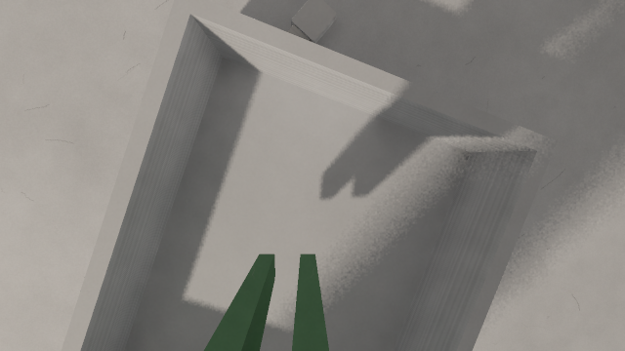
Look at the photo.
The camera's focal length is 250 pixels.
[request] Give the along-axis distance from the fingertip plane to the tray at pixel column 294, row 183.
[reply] 3.3 centimetres
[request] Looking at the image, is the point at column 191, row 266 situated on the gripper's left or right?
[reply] left
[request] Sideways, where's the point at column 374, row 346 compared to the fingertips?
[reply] right: 5.0 centimetres
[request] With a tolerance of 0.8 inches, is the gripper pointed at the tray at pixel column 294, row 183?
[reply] no
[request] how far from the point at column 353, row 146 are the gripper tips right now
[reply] 7.4 centimetres
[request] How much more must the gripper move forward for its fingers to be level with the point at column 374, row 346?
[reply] 2.7 centimetres
